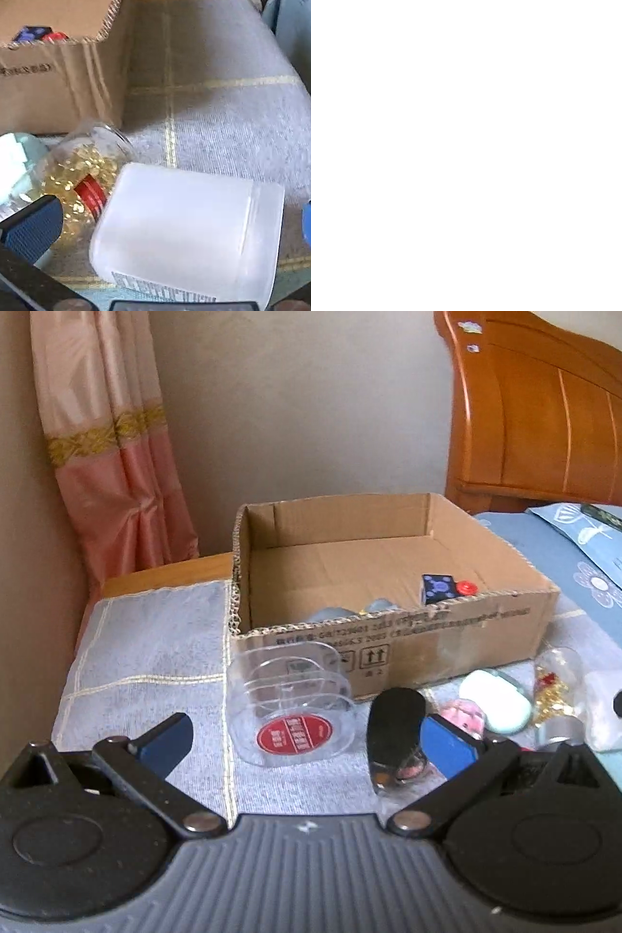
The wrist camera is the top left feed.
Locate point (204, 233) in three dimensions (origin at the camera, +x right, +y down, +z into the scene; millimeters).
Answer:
(21, 35, 164)

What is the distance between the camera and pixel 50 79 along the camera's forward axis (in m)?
0.22

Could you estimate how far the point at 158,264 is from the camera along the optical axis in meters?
0.16

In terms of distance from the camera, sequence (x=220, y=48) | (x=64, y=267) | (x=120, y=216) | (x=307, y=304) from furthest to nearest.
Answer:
(x=220, y=48) → (x=64, y=267) → (x=120, y=216) → (x=307, y=304)

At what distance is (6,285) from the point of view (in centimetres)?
6.8

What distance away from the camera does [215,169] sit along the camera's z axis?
237 millimetres

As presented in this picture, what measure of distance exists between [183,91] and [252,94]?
54 mm

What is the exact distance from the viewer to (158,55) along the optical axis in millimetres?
323

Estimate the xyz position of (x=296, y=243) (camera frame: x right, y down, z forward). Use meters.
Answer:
(0.078, 0.051, 0.196)

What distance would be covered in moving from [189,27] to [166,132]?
143mm

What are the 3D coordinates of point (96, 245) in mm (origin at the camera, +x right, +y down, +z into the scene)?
(-28, 42, 171)

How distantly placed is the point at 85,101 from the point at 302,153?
5.81 inches

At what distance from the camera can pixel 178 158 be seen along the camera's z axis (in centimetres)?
24.6

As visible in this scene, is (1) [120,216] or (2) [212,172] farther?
(2) [212,172]

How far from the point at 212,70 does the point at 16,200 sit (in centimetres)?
18.7

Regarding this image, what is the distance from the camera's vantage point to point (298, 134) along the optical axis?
248 mm

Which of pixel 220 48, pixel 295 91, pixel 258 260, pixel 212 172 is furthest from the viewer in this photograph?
pixel 220 48

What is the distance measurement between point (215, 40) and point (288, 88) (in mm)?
90

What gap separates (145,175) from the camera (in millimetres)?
188

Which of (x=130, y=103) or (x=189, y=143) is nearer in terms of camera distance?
(x=189, y=143)

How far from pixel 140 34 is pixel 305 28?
1.199ft

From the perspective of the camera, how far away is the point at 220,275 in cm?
15.4

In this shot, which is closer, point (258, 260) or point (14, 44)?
point (258, 260)
